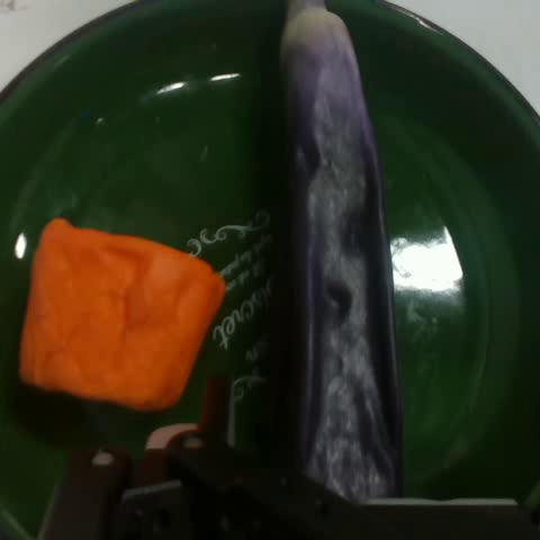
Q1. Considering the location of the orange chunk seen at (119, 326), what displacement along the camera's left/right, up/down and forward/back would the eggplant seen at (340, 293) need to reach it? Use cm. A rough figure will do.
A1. left 6 / down 1 / back 2

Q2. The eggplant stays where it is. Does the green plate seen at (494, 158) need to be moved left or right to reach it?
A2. left

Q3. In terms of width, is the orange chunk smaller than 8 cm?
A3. yes

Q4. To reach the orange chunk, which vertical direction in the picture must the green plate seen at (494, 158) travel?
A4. down

